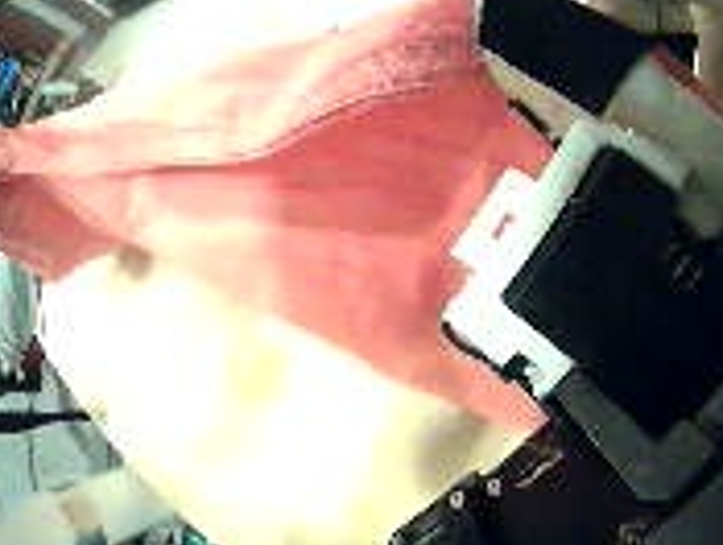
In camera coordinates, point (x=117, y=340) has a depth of 33cm.
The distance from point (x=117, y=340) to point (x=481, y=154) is 45cm.
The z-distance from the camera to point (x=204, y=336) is 29cm.
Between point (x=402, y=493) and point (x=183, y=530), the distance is 36cm.
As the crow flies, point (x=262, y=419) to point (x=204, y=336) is 10cm.
